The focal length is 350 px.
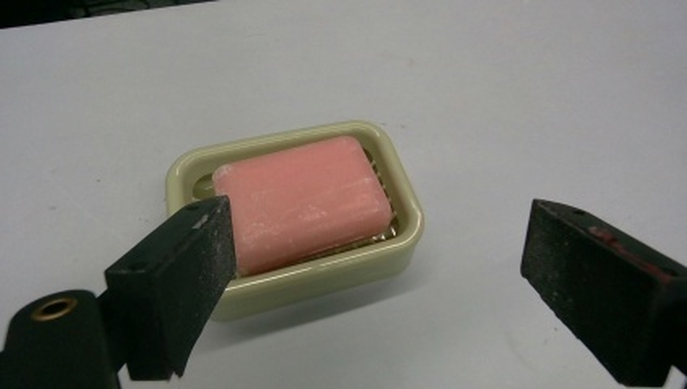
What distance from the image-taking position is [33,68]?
252 millimetres

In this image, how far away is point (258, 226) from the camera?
0.154m

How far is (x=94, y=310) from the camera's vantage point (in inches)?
2.37

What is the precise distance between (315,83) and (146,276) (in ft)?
0.744

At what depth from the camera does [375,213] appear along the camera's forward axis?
0.165 metres

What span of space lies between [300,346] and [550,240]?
129 mm

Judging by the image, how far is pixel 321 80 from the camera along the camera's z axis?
10.58 inches

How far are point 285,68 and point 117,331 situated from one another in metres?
0.241

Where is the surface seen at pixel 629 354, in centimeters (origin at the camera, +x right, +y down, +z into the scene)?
(5.4, 3.0, 6.6)

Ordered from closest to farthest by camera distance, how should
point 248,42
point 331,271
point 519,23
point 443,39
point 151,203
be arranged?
point 331,271, point 151,203, point 248,42, point 443,39, point 519,23

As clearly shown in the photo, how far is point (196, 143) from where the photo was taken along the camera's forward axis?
22.9cm

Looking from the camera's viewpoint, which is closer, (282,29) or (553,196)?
(553,196)

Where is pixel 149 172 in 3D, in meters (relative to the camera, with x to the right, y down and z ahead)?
(-0.119, -0.014, 0.216)

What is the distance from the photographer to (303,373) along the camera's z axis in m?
0.166

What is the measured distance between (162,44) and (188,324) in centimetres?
27.3

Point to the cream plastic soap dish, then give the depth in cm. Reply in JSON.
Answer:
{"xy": [405, 243], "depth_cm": 17.0}

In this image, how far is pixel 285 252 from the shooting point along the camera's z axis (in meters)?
0.156

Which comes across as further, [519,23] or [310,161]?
[519,23]
